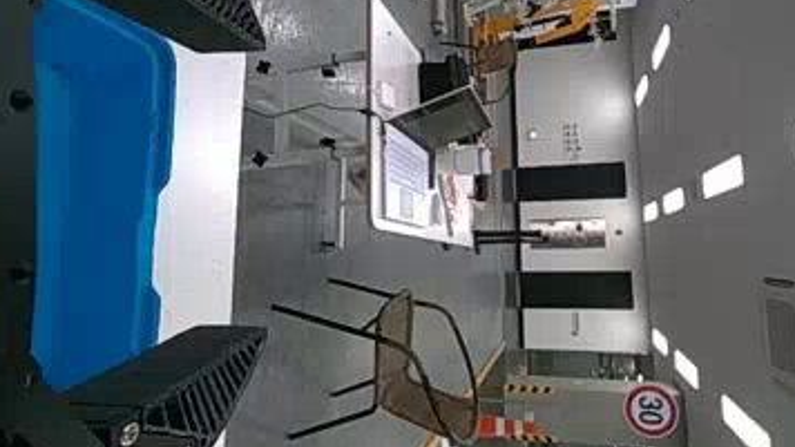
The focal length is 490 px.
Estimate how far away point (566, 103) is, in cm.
856.2
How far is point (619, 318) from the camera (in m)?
8.63
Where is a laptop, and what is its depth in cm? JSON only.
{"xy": [447, 119], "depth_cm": 132.1}
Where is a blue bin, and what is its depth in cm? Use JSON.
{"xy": [106, 70], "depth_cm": 37.7}
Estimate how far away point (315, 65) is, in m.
1.33
